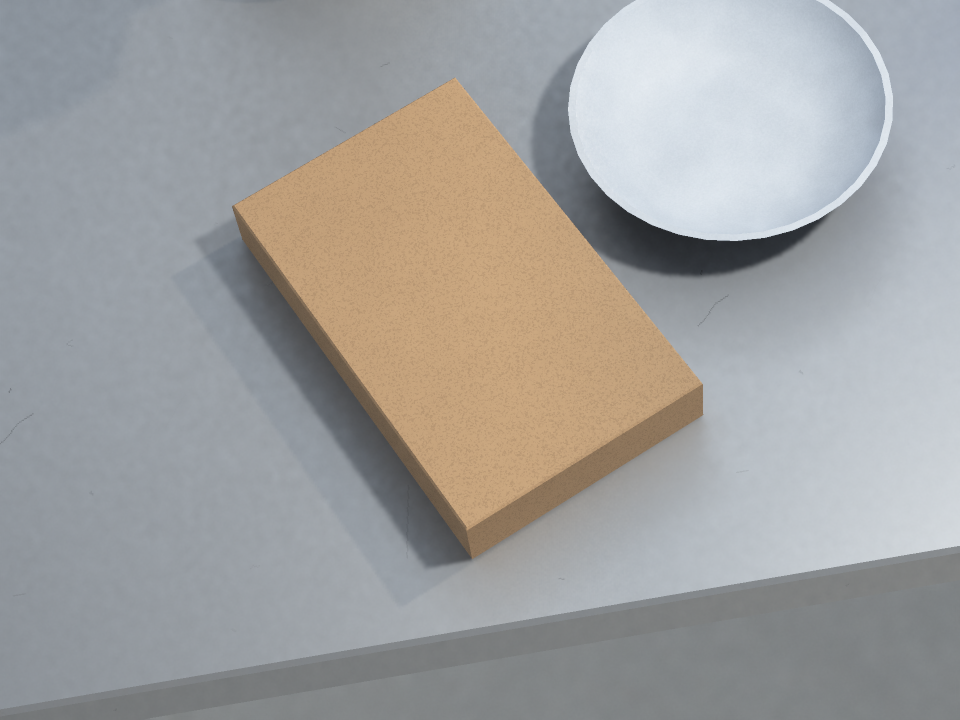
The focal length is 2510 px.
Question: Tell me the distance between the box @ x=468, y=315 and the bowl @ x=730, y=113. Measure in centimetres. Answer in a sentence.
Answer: The vector from the box @ x=468, y=315 to the bowl @ x=730, y=113 has a length of 15.1 centimetres.

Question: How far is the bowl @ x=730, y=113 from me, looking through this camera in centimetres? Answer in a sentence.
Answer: The bowl @ x=730, y=113 appears at a camera distance of 104.1 centimetres.

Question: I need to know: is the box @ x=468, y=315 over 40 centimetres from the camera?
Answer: Yes.

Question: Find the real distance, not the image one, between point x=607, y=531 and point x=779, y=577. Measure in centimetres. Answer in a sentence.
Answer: Point x=779, y=577 lies at a distance from point x=607, y=531 of about 6.7 centimetres.

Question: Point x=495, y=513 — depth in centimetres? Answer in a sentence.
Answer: The depth of point x=495, y=513 is 93.7 centimetres.

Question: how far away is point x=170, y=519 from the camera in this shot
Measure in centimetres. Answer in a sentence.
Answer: Point x=170, y=519 sits 97.6 centimetres from the camera.

